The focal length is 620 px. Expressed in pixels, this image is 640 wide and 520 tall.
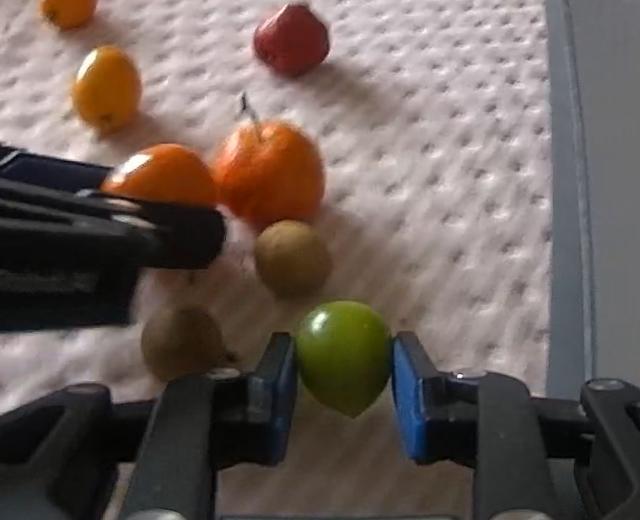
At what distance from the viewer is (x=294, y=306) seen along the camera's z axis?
202 mm

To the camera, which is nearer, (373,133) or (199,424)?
(199,424)

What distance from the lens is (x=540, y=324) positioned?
201 millimetres

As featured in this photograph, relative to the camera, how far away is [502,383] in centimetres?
9.6

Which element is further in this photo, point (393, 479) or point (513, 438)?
point (393, 479)

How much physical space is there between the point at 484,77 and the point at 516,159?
64mm

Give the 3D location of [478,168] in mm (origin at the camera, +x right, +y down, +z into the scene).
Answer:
(65, -37, 250)

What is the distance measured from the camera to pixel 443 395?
0.103m

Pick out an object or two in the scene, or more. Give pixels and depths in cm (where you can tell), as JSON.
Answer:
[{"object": "box", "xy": [562, 182]}, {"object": "green fruit", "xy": [343, 369], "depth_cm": 13.7}]

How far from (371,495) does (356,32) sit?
0.791ft

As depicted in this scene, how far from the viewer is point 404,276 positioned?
0.212 meters

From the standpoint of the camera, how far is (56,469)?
6.7 centimetres

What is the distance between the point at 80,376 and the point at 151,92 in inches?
5.79

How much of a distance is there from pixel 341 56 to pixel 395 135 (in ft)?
0.215

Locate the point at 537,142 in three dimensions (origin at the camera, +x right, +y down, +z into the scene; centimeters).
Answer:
(9.7, -5.1, 26.3)

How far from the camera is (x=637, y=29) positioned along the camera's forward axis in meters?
0.276

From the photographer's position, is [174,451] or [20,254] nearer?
[174,451]

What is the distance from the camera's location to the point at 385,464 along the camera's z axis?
0.552ft
